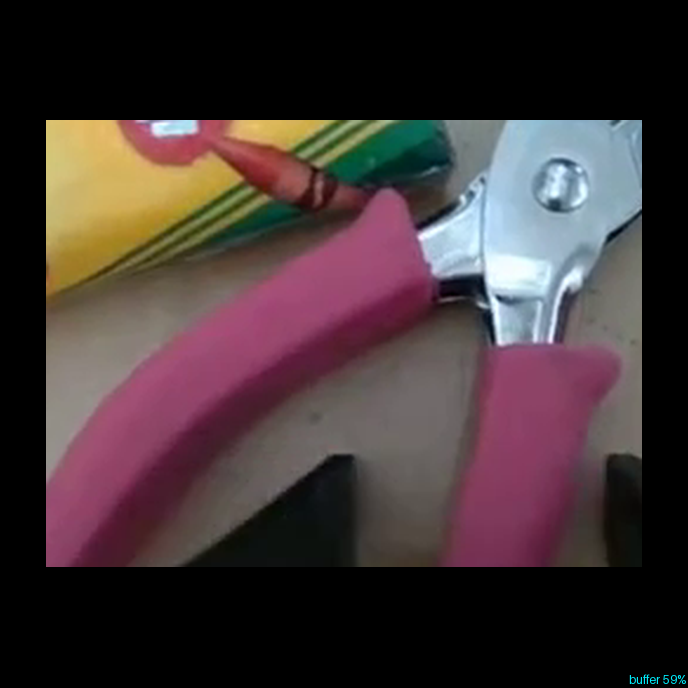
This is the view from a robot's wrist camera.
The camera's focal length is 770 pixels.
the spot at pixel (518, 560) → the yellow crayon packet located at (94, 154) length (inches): 2.7
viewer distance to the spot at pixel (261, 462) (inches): 4.1
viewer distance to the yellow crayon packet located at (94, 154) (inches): 3.7
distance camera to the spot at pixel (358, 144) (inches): 3.7
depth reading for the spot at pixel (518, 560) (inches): 3.3
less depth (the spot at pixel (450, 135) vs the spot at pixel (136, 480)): spot at pixel (136, 480)
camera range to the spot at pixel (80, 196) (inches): 3.7
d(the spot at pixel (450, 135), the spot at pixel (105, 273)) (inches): 2.0
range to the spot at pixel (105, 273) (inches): 3.9
